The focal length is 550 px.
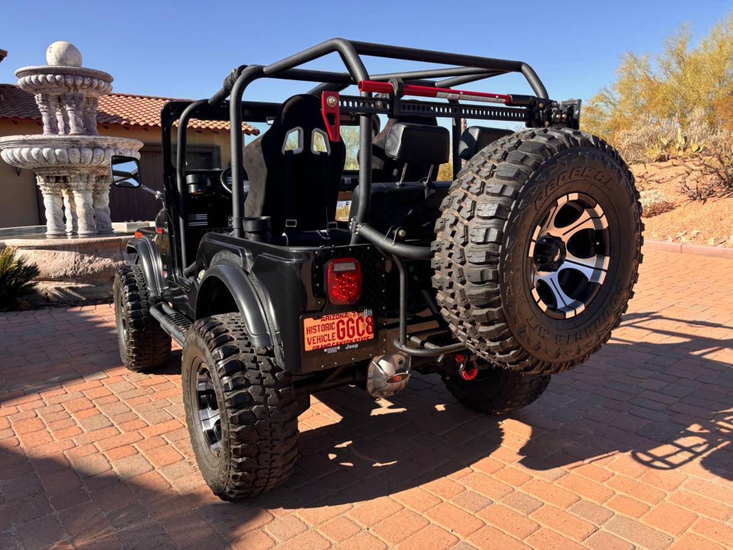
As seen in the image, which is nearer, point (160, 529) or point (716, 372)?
point (160, 529)

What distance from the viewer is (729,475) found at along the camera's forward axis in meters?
2.95

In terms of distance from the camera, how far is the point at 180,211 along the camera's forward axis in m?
4.04

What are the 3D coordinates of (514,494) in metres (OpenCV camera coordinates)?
(0.76, 1.14, 2.84)

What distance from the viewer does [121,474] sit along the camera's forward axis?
10.1ft

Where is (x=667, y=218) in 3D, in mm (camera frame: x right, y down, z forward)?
(7004, -1313, 12742)

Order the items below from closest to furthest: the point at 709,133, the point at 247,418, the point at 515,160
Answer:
the point at 515,160, the point at 247,418, the point at 709,133

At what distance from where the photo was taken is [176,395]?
424 centimetres

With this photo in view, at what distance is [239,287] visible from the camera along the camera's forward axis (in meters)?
2.66

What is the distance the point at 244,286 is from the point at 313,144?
89 centimetres

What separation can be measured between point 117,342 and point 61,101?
5432mm

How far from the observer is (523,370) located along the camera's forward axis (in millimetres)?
2289

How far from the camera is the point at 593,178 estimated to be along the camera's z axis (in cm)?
227

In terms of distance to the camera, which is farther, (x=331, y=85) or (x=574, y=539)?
(x=331, y=85)

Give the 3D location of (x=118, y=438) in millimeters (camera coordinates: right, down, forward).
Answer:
(-1597, 1054, 3537)

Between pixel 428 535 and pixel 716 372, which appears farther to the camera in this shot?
pixel 716 372

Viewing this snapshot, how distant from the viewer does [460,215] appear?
210cm

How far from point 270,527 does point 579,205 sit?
2.03m

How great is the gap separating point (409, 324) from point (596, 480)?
1378 millimetres

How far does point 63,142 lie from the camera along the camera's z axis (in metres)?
8.13

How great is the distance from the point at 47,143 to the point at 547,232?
26.7 feet

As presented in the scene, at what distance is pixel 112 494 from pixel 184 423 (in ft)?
2.93

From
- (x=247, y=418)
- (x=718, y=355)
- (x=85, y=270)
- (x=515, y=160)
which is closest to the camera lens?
(x=515, y=160)
